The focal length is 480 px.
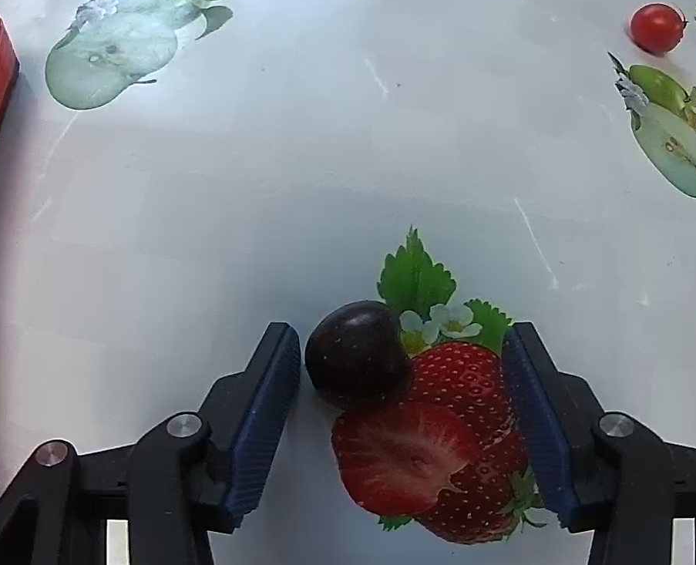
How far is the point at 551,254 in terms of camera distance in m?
0.154

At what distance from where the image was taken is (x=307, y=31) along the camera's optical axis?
178 millimetres

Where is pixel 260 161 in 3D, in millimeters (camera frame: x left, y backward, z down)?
(29, -152, -39)

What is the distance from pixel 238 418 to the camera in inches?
3.45

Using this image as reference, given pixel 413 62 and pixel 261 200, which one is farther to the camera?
pixel 413 62

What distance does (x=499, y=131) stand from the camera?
0.562 feet

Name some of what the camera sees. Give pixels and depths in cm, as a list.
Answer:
- small tomato (657,28): 20.1 cm
- dark plum (356,351): 11.3 cm
- table (285,184): 15.0 cm

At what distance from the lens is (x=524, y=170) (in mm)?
166

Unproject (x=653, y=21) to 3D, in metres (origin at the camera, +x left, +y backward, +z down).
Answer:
(-0.174, -0.200, -0.145)

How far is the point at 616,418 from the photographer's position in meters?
0.077

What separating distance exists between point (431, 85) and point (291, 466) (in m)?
0.147

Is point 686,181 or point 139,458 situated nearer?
point 139,458

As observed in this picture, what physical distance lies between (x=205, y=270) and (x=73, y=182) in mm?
59

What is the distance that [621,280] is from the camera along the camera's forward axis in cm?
15.5

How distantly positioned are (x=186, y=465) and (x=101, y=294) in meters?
0.074

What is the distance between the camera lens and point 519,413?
10.3cm

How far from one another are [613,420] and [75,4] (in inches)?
10.06

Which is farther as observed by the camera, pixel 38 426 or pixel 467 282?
pixel 467 282
